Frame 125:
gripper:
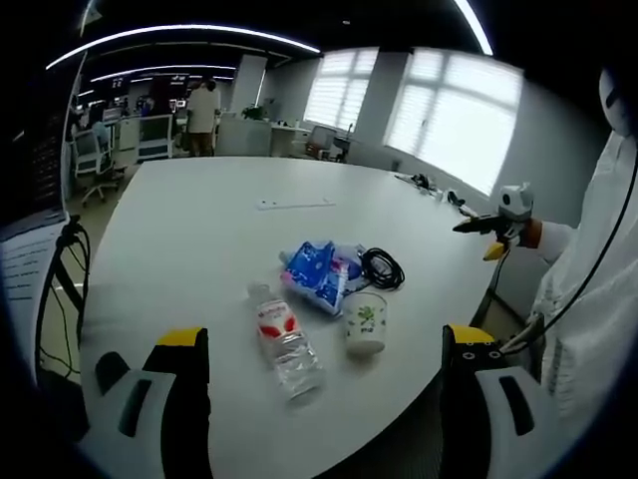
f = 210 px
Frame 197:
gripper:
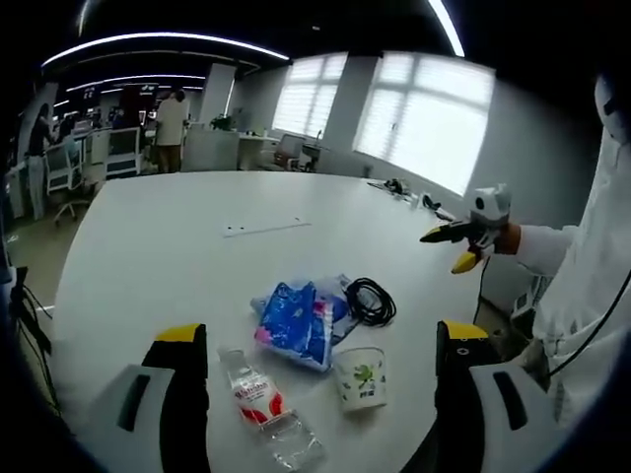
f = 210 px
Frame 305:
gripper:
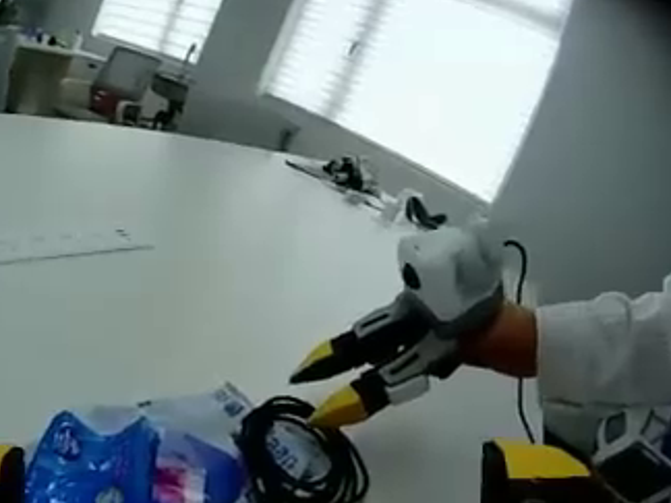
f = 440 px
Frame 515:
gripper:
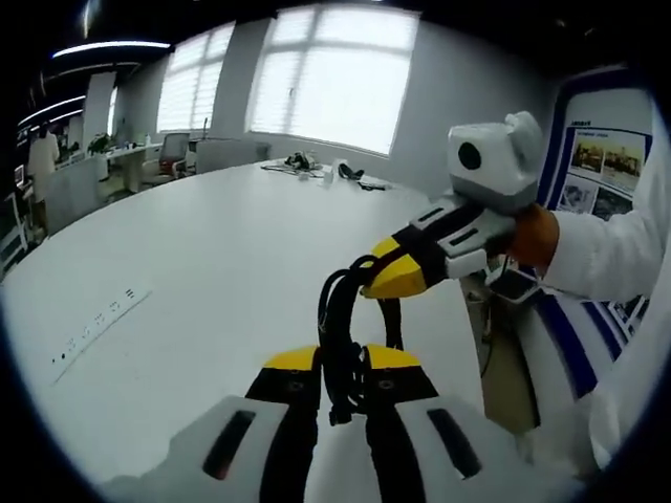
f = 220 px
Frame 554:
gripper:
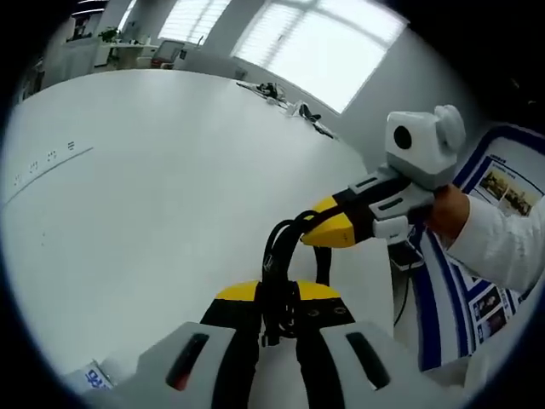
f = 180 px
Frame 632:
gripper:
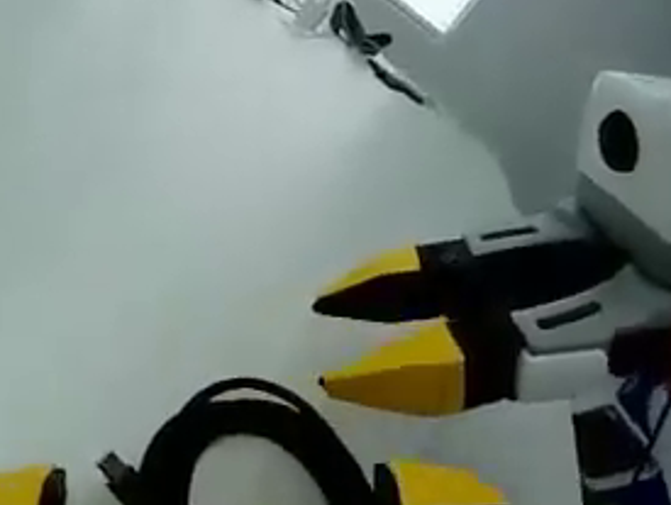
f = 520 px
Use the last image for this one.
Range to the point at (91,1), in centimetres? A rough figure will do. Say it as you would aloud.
forty centimetres
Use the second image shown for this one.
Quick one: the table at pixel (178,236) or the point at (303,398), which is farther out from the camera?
the table at pixel (178,236)
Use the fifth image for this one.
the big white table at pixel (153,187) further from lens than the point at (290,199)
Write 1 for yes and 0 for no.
0
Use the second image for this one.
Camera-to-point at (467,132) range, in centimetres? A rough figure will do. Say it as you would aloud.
one hundred seventy-six centimetres
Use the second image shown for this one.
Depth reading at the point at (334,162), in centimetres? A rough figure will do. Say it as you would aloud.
one hundred eighty-two centimetres
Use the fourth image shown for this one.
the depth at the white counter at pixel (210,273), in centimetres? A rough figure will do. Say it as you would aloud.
thirty-six centimetres
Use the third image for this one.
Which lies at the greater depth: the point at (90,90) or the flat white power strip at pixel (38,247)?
the point at (90,90)
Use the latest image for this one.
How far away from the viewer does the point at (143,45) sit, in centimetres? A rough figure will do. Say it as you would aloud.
forty centimetres
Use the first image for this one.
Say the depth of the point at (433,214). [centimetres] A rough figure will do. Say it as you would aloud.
one hundred two centimetres
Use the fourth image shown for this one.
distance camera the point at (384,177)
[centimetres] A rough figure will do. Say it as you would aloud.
two hundred eight centimetres
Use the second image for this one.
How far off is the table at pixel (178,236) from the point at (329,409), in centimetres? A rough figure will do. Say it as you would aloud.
forty-seven centimetres
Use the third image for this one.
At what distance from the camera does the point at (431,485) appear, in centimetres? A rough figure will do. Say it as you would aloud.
thirty-six centimetres
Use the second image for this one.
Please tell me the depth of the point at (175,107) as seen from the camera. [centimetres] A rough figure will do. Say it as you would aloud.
one hundred sixty-five centimetres
